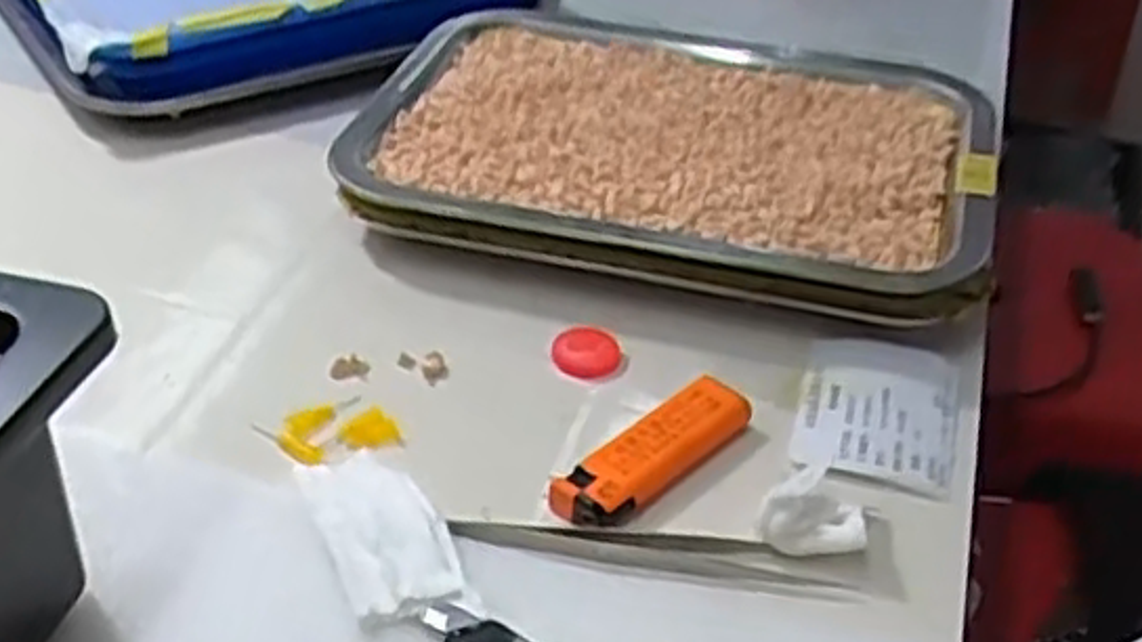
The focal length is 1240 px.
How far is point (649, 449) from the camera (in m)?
0.410
